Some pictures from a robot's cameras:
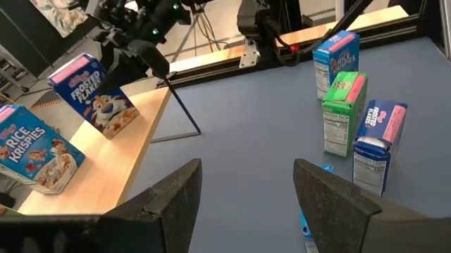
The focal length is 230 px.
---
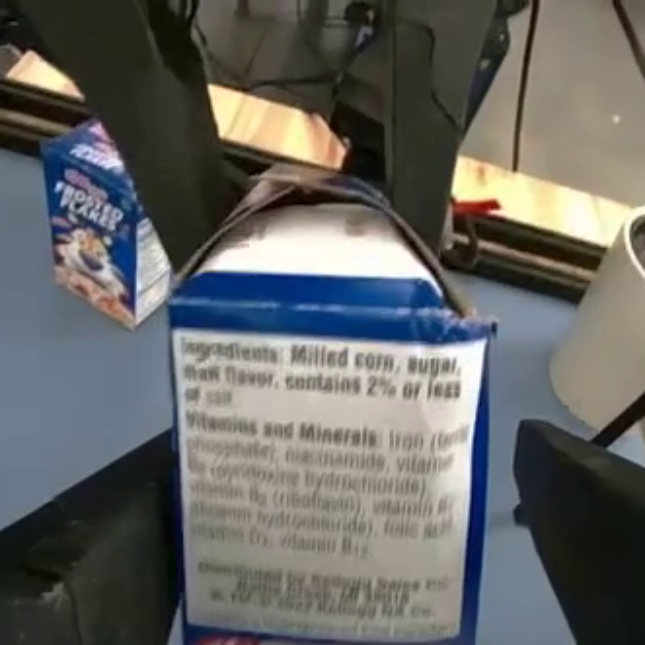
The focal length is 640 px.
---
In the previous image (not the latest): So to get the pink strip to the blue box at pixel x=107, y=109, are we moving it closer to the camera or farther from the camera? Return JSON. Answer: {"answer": "farther"}
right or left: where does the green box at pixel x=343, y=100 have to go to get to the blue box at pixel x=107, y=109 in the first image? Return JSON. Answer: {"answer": "left"}
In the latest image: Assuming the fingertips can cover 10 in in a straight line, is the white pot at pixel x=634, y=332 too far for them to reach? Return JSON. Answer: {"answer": true}
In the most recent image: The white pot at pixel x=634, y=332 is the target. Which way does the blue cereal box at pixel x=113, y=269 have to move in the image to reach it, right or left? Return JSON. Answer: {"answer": "right"}
